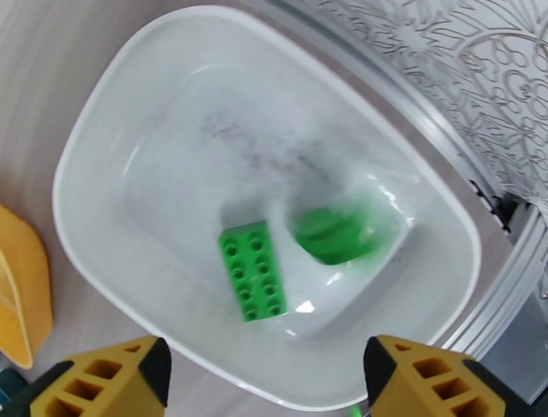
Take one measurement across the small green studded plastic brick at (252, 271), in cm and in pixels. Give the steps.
Physical span ~ 3.0 cm
Edge pixels: (230, 277), (276, 266)
Span in pixels = sqrt((276 - 230)**2 + (277 - 266)**2) = 47 px
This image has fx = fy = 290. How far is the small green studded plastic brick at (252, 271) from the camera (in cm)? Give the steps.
Distance from the camera = focal length * physical span / span in pixels = 290 * 3.0 / 47 = 18.5 cm
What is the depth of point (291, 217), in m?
0.194
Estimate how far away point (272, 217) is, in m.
0.194
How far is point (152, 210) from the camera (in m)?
0.194
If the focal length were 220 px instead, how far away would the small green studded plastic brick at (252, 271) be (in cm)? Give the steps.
Distance from the camera = focal length * physical span / span in pixels = 220 * 3.0 / 47 = 14.0 cm
